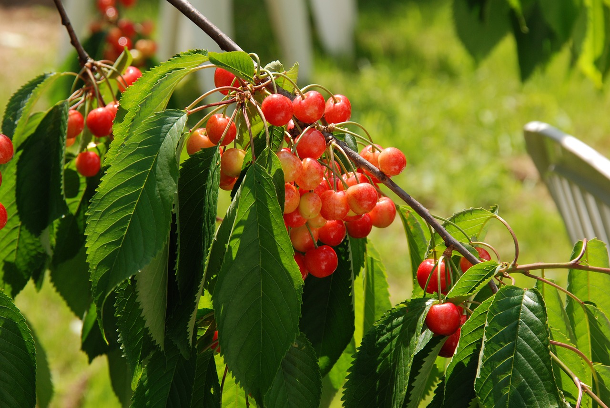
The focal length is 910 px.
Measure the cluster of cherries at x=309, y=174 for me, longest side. ~12.8 centimetres
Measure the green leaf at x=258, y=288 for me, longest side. ~12.0 centimetres
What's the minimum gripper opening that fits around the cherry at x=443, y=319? ~2.0 centimetres
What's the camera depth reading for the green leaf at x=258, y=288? ~46.8 centimetres
